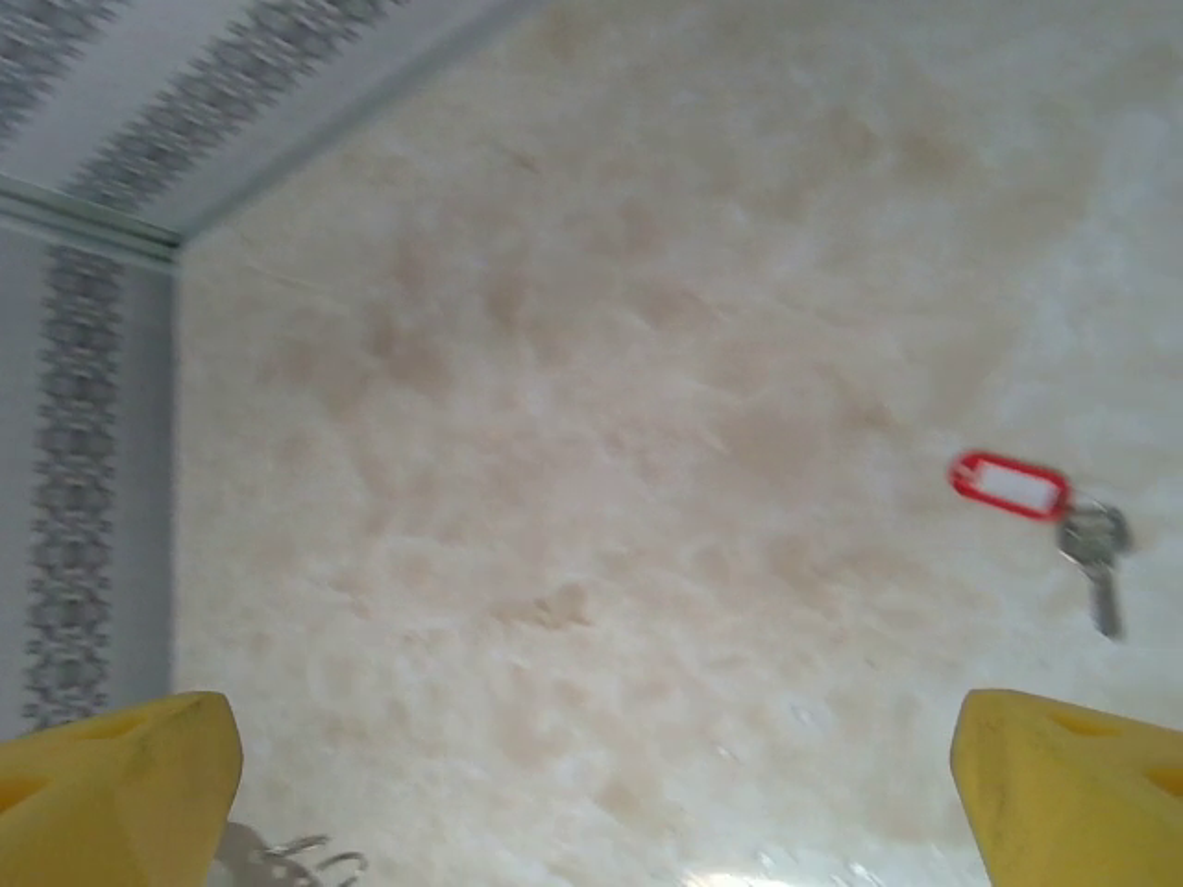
Side to side, the width of the red tag is about 0.022 m.
Measured in 3D, the distance from the red tag located at (x=1021, y=488) to the key located at (x=1095, y=531) is 0.032 m.
